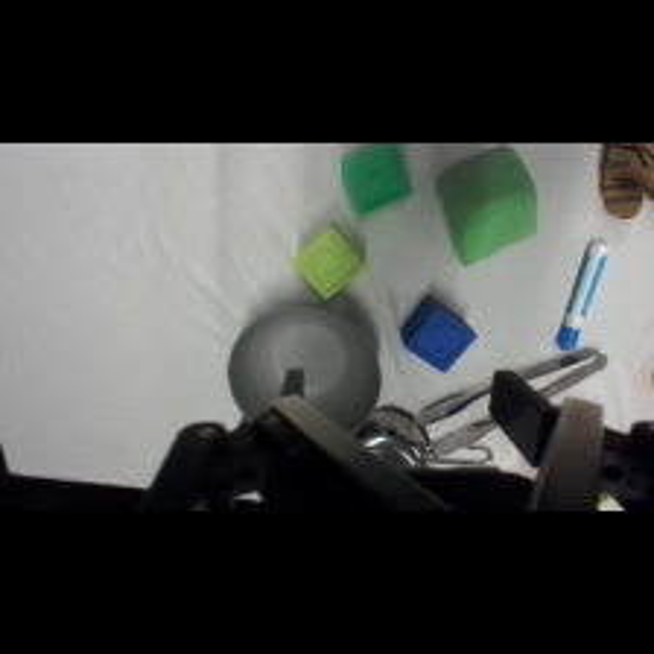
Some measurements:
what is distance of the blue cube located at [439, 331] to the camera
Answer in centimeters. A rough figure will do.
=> 38
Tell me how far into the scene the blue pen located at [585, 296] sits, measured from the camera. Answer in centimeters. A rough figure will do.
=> 38
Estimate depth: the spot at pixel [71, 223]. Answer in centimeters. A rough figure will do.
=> 42
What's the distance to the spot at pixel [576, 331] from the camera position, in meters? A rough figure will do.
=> 0.40
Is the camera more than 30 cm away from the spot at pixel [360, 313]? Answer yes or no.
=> yes
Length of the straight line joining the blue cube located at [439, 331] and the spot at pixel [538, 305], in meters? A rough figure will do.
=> 0.13
